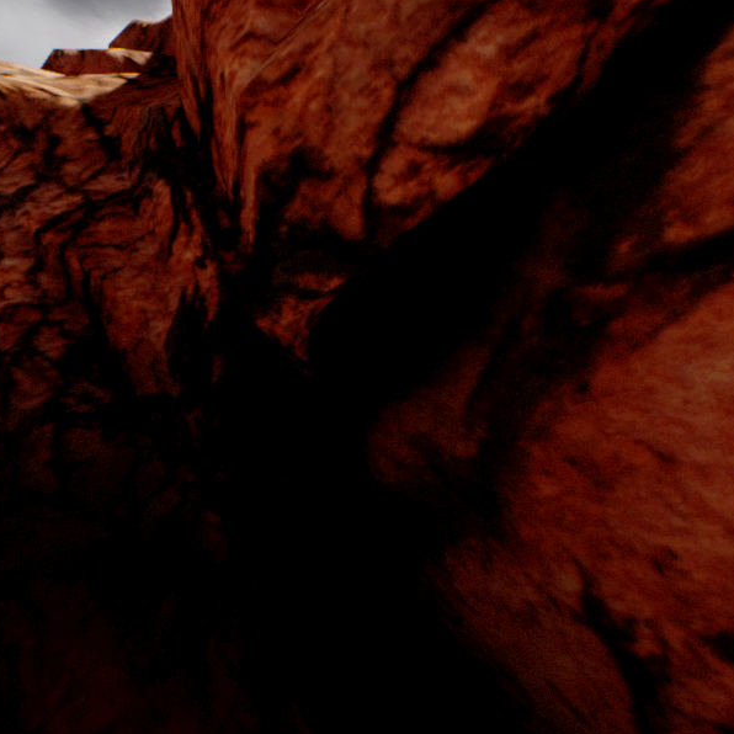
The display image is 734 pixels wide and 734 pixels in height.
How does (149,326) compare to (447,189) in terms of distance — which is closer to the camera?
(447,189)

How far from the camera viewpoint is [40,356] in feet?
18.8

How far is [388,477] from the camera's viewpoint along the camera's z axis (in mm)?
6098

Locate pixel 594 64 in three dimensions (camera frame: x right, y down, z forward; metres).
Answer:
(1.89, -2.51, 3.19)

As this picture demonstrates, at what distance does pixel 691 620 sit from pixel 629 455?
1503mm

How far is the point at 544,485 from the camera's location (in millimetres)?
4272

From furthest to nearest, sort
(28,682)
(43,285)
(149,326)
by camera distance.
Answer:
(43,285) > (149,326) > (28,682)

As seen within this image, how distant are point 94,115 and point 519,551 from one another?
921 centimetres

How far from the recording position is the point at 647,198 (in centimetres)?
344

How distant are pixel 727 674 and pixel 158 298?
24.3 feet

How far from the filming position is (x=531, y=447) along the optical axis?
4338 millimetres

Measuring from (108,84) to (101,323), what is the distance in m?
4.87

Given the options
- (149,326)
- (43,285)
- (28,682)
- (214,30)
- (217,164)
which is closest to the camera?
(28,682)

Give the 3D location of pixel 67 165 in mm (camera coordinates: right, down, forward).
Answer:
(-4750, -3200, 6379)

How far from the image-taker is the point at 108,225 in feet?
19.7

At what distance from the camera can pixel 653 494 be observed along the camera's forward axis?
3.59 m

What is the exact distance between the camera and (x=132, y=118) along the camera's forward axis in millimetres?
6237

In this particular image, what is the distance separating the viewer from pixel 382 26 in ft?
11.4

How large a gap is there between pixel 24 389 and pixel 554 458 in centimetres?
685

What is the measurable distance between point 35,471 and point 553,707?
7003 millimetres

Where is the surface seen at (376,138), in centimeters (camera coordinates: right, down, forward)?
(10, -222, 381)

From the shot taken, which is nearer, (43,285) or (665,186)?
(665,186)

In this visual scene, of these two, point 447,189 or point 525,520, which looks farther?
point 525,520
